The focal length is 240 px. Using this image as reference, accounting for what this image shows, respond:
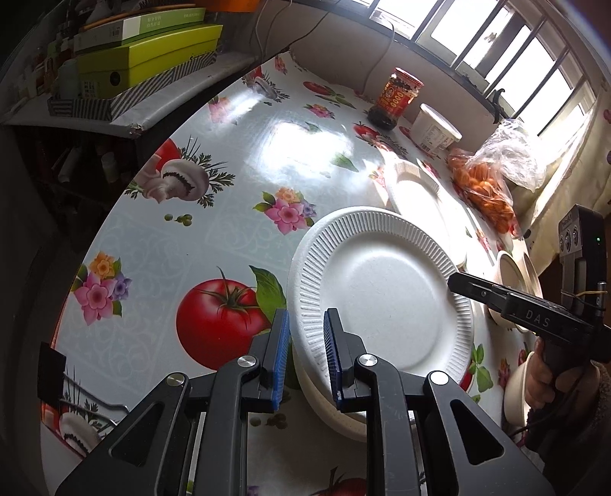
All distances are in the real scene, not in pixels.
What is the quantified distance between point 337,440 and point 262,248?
16.7 centimetres

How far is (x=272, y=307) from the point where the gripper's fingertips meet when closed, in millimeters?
48

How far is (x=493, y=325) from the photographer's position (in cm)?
25.7

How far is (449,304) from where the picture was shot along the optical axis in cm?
17.9

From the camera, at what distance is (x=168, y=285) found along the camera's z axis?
0.497 ft

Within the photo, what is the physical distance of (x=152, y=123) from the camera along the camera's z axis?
0.791 feet

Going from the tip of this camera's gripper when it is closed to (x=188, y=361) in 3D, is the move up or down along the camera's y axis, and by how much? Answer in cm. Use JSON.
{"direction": "down", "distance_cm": 3.6}

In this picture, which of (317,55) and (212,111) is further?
(317,55)

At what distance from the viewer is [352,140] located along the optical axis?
33.5 centimetres

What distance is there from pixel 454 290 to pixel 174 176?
11.13 inches

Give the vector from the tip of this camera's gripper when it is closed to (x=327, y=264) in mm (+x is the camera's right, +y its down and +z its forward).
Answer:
(15, -29, 23)

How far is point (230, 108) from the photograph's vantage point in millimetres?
265

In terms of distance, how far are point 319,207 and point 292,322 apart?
0.144 meters

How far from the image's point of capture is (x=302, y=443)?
12.8cm

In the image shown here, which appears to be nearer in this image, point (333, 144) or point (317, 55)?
point (333, 144)

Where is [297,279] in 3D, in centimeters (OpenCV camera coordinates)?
(-0.4, 1.3, 13.4)

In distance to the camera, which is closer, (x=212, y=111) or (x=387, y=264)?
(x=387, y=264)

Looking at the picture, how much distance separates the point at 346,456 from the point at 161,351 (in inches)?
6.18

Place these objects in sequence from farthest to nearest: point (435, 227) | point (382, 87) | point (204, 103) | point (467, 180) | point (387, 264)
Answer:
1. point (382, 87)
2. point (467, 180)
3. point (204, 103)
4. point (435, 227)
5. point (387, 264)

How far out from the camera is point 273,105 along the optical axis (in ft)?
1.040

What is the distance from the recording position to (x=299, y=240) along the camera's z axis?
8.24 inches

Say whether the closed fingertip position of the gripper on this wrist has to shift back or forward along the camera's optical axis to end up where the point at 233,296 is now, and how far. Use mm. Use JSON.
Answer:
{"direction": "forward", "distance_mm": 35}

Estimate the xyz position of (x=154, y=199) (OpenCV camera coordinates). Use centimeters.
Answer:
(-13.4, -5.1, 17.6)

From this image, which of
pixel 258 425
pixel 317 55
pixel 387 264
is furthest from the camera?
pixel 317 55

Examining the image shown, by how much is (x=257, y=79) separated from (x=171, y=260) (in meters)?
0.347

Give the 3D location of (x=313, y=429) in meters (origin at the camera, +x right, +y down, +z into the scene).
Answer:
(0.007, 0.125, 0.136)

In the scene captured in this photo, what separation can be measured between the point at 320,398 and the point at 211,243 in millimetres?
140
